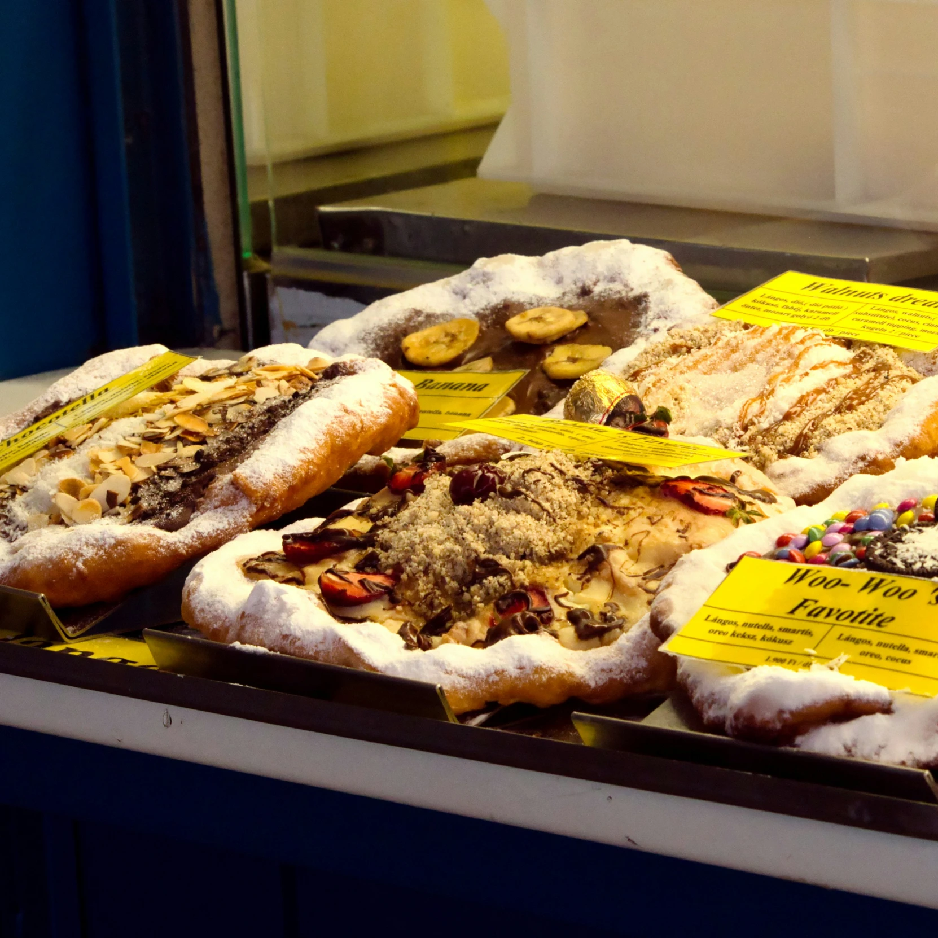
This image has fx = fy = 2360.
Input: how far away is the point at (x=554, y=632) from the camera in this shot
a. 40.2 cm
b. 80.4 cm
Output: b. 80.4 cm
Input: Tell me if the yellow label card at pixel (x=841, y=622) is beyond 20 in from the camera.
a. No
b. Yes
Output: b. Yes
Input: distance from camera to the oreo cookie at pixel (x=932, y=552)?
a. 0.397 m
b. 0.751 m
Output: b. 0.751 m
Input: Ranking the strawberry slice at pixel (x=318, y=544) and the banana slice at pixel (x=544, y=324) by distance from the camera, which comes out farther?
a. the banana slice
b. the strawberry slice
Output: a. the banana slice
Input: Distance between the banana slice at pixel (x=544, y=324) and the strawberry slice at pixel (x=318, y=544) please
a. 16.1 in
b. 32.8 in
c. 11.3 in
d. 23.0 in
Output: c. 11.3 in
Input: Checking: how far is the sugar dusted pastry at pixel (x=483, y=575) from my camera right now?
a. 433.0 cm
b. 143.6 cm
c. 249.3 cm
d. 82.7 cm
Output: d. 82.7 cm
